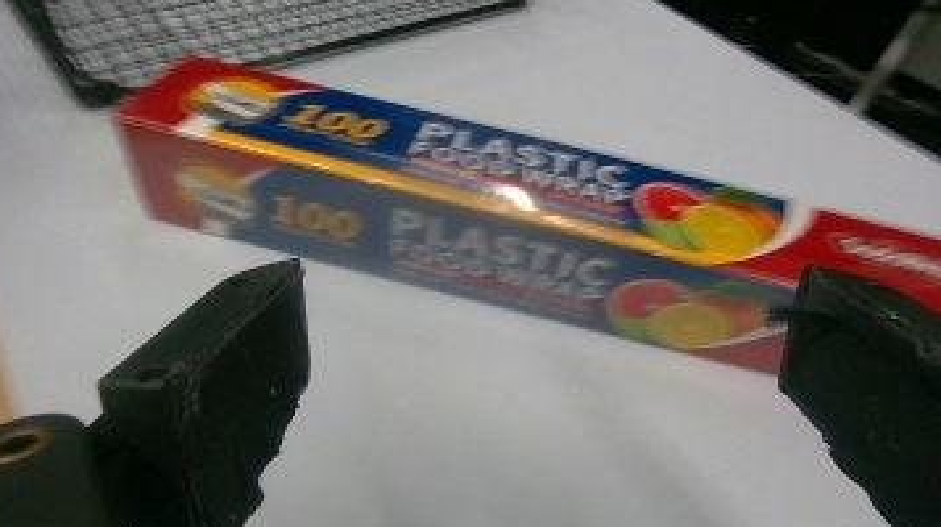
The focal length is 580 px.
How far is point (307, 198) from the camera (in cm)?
22.2
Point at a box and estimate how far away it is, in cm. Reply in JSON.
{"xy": [523, 227], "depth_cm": 21.3}
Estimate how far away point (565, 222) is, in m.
0.210
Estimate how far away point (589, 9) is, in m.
0.467
